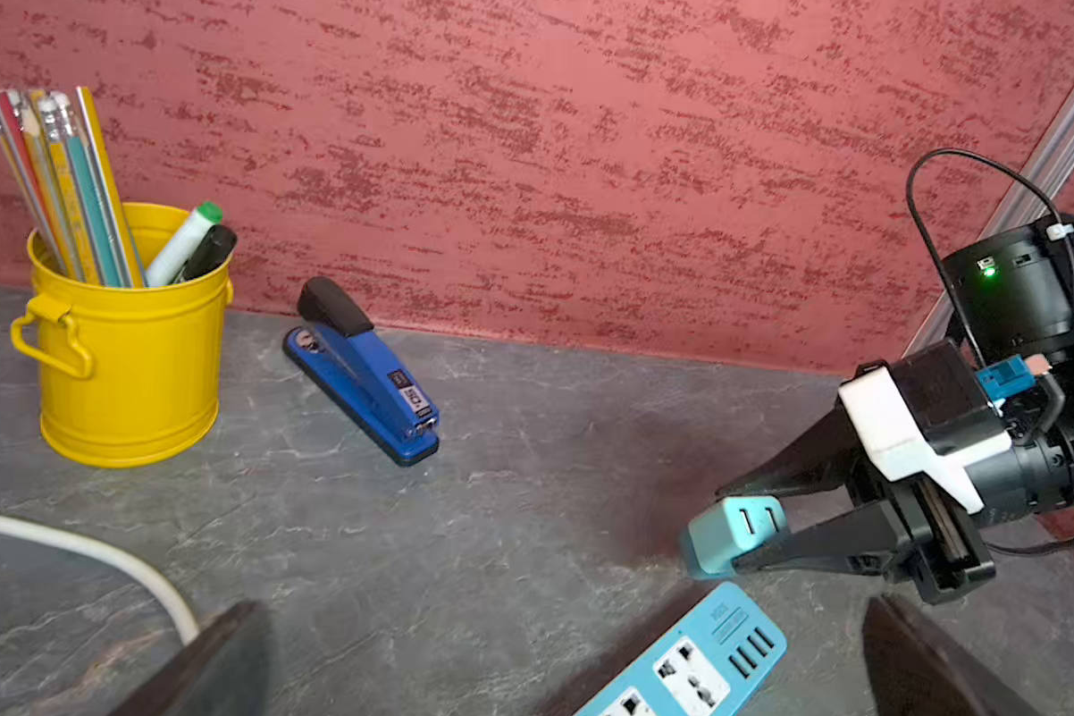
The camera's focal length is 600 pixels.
> If a cord tied at the lens exactly reached the teal charger block @ column 736, row 526, would it be too short for the blue stapler?
[A] yes
[B] no
[A]
> If an object at the centre and the blue stapler were listed from left to right, would the blue stapler be listed after or before the centre object?
[A] after
[B] before
[B]
> If the blue stapler and the teal charger block @ column 736, row 526 traded places, would the teal charger block @ column 736, row 526 then be on the right or left of the blue stapler in the photo?
[A] right
[B] left
[B]
> If you stood where the camera is, facing the same way, which way, right or left, would you turn your head to look straight at the teal charger block @ column 736, row 526?
[A] right
[B] left
[A]
> To bring the camera into contact with one of the teal charger block @ column 736, row 526 or the blue stapler, which needs less travel?
[A] the teal charger block
[B] the blue stapler
[A]
